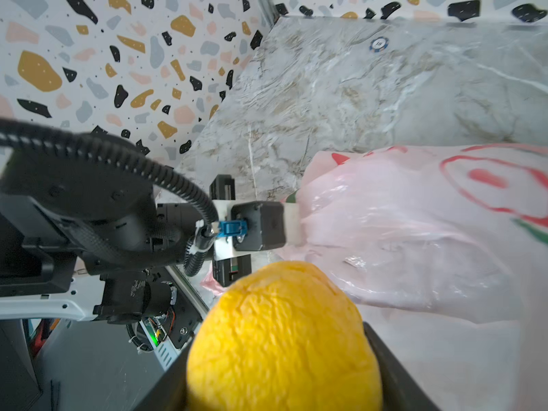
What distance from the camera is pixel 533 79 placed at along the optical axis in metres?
0.340

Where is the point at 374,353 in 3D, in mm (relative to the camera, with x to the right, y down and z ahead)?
(32, 44, 73)

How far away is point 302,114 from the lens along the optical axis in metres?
0.528

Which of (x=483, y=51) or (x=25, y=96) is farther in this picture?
(x=25, y=96)

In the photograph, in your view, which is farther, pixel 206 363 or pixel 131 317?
pixel 131 317

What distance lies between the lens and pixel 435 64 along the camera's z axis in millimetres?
422

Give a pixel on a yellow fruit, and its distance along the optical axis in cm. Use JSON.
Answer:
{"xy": [282, 338], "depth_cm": 5.6}

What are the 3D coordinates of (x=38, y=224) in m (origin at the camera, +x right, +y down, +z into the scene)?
(-0.163, 0.012, 0.169)

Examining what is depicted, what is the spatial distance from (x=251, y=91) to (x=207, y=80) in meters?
0.159

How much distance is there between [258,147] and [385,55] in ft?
1.095

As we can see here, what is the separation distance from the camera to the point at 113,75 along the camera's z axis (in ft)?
1.813

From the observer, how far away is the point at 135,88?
0.590 m

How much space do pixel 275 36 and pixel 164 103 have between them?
371mm

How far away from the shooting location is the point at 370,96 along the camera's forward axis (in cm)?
46.4

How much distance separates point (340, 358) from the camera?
5.6 centimetres

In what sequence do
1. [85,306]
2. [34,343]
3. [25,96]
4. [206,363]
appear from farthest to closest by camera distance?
[34,343]
[25,96]
[85,306]
[206,363]

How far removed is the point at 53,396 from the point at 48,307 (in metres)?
0.416

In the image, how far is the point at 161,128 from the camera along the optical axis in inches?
26.38
